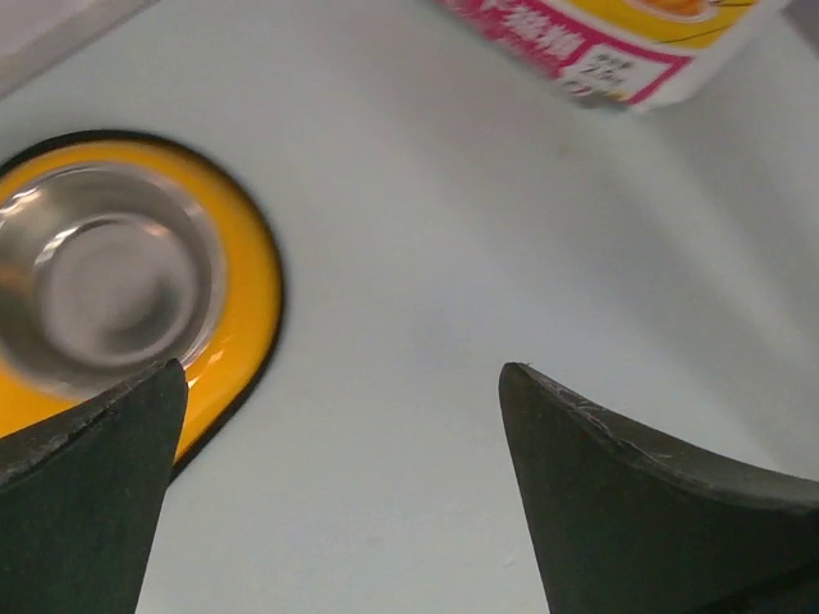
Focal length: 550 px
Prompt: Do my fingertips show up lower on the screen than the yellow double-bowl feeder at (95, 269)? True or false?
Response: True.

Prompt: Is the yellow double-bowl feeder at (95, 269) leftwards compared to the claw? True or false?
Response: True.

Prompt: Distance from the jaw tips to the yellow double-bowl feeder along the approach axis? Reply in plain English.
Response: Still 16.4 cm.

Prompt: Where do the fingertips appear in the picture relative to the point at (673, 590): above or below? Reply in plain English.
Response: The fingertips appear above the point at (673, 590) in the picture.

